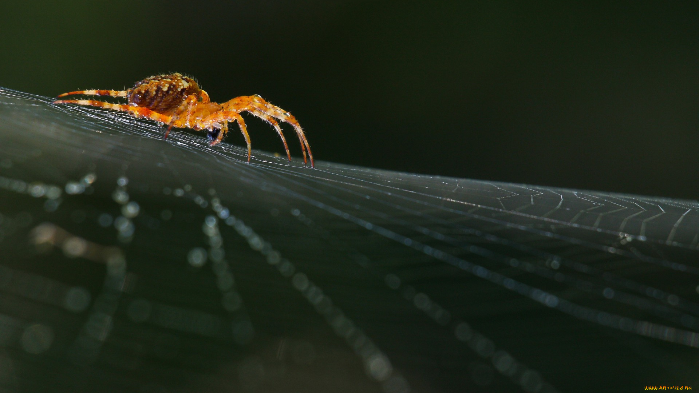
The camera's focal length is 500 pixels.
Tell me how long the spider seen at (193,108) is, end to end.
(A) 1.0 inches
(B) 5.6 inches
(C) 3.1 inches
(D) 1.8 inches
(A) 1.0 inches
